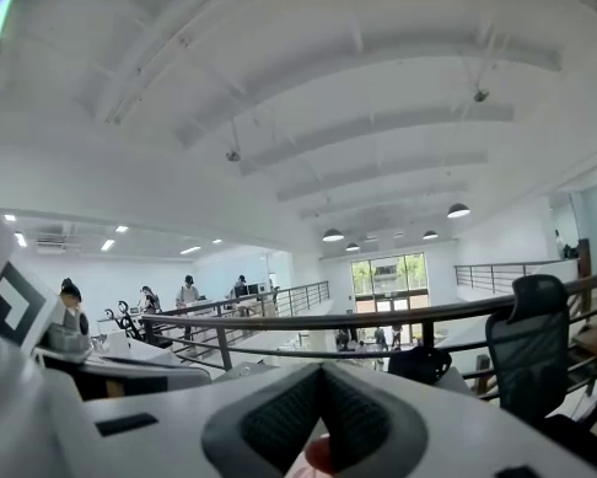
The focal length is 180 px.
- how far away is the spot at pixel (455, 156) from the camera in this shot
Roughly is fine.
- Estimated at 339 cm.
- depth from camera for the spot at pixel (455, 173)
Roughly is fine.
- I'd say 377 cm.
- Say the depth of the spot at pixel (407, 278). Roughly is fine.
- 598 cm or so.
